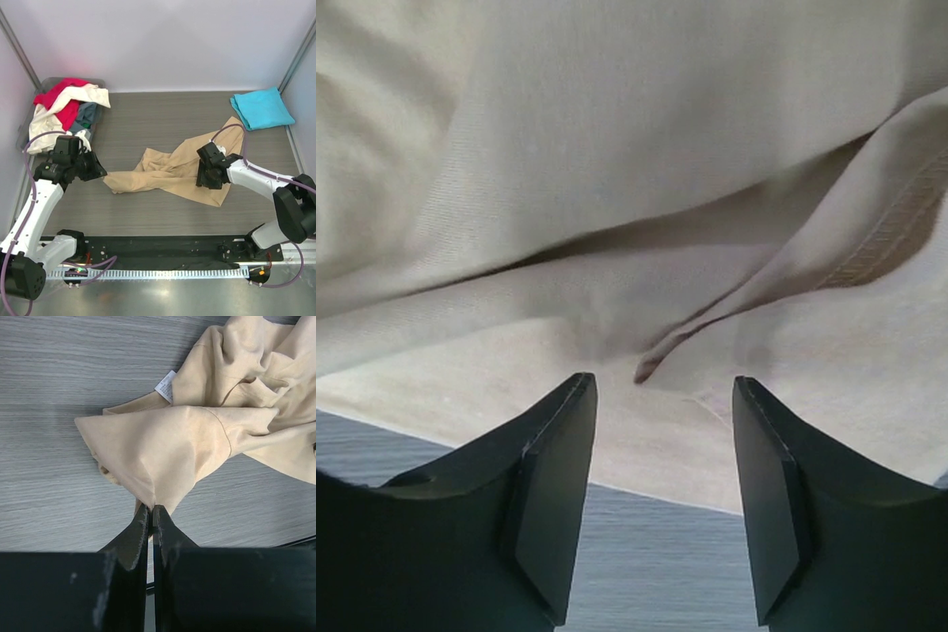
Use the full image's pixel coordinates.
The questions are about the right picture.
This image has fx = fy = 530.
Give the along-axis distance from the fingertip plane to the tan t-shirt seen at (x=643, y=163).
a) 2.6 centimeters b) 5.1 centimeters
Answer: a)
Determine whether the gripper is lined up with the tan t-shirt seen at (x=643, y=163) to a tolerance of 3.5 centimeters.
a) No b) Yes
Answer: a)
